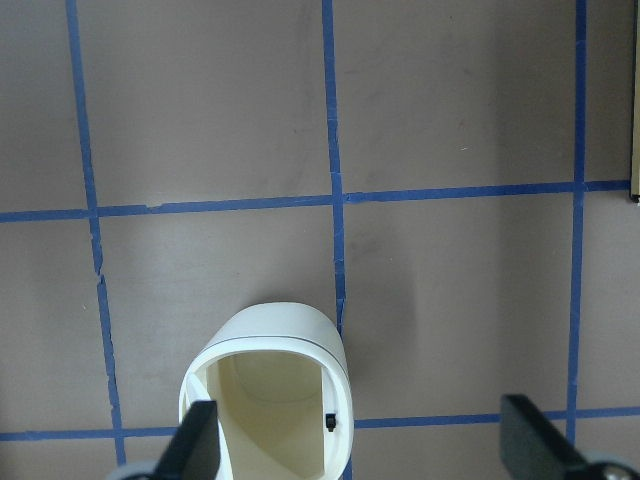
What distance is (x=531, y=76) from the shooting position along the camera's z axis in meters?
0.427

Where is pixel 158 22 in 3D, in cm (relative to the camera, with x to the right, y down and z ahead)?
(-15.4, -19.8, 42.5)

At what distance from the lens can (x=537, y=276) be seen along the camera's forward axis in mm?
455

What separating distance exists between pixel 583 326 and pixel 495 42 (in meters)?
0.290

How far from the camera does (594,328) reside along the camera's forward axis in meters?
0.462

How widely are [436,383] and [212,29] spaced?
0.408 metres

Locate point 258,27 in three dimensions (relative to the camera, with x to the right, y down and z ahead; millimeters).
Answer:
(-62, -193, 424)

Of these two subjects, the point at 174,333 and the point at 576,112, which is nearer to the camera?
the point at 576,112

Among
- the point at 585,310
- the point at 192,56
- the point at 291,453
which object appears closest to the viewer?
the point at 291,453

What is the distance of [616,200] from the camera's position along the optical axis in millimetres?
442

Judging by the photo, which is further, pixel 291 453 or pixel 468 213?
pixel 468 213

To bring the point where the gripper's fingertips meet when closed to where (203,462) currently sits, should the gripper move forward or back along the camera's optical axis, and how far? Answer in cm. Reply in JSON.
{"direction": "back", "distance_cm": 3.2}

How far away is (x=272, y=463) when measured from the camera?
15.44 inches

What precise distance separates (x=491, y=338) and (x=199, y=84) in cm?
37.8

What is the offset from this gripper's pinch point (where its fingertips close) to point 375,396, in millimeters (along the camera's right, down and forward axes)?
(40, 105, 317)

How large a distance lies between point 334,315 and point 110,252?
0.232m

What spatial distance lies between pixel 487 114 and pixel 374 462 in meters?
0.371

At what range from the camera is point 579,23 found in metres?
0.419

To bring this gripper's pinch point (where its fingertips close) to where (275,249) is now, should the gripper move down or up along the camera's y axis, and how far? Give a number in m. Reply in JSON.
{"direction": "up", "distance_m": 0.048}

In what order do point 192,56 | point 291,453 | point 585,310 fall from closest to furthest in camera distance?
point 291,453
point 192,56
point 585,310

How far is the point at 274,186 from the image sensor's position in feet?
1.464

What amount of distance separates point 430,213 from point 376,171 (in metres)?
0.066

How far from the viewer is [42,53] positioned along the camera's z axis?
431 millimetres

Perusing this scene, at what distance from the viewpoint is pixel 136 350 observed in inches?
18.74

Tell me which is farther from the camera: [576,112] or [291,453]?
[576,112]

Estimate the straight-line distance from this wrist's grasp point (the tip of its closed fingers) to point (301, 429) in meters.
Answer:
0.297

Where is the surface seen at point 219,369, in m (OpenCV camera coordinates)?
(-0.102, 0.127, 0.442)
